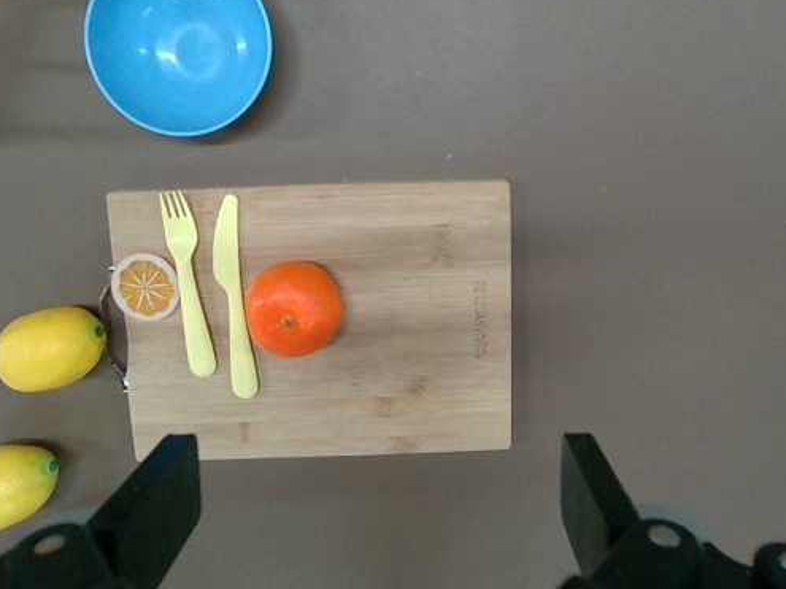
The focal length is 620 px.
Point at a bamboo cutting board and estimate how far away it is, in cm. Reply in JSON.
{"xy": [416, 335], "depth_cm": 52.4}
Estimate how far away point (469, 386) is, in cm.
53.3
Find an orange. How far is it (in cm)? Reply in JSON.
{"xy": [292, 308], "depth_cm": 45.8}
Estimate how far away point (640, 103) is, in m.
0.510
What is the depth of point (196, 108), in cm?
47.8
